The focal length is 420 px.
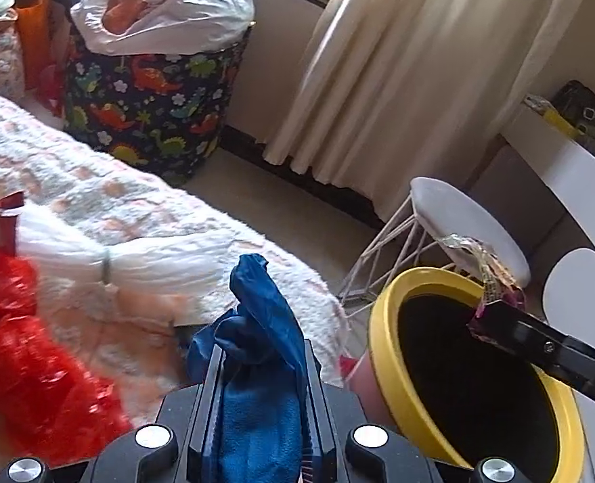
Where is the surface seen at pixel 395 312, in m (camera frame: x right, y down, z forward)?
(0.082, 0.058, 0.338)

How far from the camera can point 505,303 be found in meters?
0.18

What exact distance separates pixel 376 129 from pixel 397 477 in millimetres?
1335

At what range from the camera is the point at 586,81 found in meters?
1.14

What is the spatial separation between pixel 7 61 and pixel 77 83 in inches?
11.93

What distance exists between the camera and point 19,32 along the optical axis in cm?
102.3

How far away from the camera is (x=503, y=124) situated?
4.009ft

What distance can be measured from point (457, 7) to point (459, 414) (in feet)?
3.79

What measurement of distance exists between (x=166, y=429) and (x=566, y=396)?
0.45 m

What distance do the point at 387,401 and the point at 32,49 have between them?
1519 millimetres

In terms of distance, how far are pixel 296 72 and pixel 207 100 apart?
350 mm

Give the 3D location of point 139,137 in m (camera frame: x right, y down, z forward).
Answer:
(-0.431, -0.293, 1.071)

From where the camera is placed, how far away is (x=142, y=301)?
242 mm

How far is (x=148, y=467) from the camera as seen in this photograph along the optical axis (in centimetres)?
6.7

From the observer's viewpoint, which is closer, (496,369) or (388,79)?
(496,369)

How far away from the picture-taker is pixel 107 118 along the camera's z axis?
103.7 cm

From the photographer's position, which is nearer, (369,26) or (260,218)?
(369,26)

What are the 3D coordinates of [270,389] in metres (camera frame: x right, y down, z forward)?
(-0.006, 0.034, 0.092)

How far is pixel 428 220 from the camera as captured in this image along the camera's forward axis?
2.643 ft

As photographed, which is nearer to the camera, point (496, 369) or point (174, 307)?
point (174, 307)

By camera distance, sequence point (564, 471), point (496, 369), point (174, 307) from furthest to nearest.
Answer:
point (496, 369), point (564, 471), point (174, 307)

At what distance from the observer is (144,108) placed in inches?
39.82

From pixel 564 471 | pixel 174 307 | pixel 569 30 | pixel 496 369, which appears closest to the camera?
pixel 174 307
